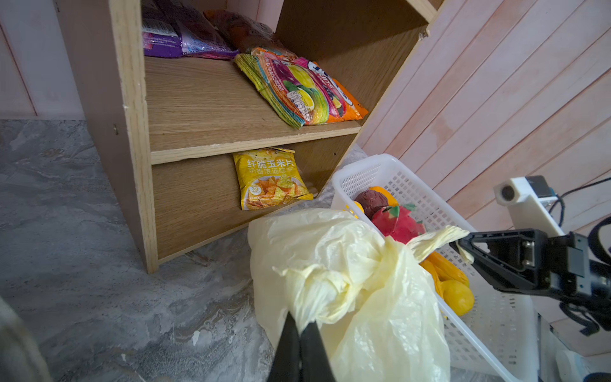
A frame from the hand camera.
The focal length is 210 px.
**Question:** From where the camera sits, does pixel (x=278, y=34) lie nearer than pixel (x=486, y=31)? Write 1 for yes and 0 for no.
**Answer:** 1

**Question:** Please tell me the depth of pixel (x=104, y=18) as seen from the camera. [centimeters]
**Answer:** ~10.0 cm

**Question:** Could you check which is nearer to the camera, pixel (x=199, y=231) or pixel (x=458, y=265)?
**Answer:** Pixel (x=199, y=231)

**Question:** Roughly how far is pixel (x=199, y=231) from pixel (x=104, y=18) in the actual scene, in centimeters?
**Answer:** ~23.2 cm

**Question:** What's the range from the camera to pixel (x=368, y=209), in centimeters?
**Answer:** ~42.5 cm

**Question:** Report the point-to-point distance between pixel (x=486, y=31) and pixel (x=278, y=34). [centimeters]
**Answer:** ~51.0 cm

**Question:** Guess how far pixel (x=418, y=183) is from the lens. [centimeters]
**Answer:** ~48.5 cm

